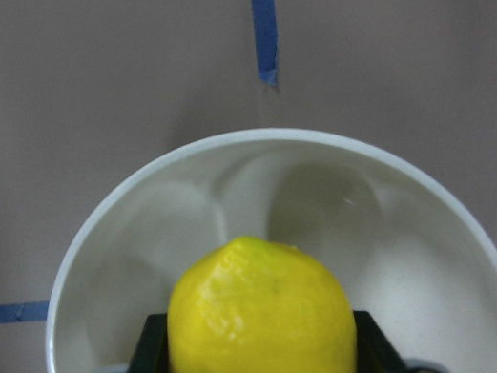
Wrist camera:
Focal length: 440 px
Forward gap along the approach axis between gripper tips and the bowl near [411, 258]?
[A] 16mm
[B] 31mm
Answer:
B
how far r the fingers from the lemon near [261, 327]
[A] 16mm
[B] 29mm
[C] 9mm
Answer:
B
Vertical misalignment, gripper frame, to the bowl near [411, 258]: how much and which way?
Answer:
Up: 19mm
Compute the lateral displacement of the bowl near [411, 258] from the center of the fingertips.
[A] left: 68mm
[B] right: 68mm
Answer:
B
